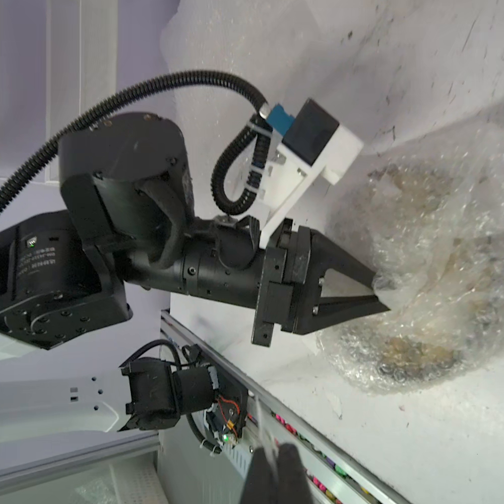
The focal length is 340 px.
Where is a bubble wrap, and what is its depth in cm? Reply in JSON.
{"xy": [424, 220], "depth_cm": 23.1}
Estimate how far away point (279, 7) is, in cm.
40.6
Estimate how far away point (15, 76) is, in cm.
58.7
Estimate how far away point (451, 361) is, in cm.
22.0
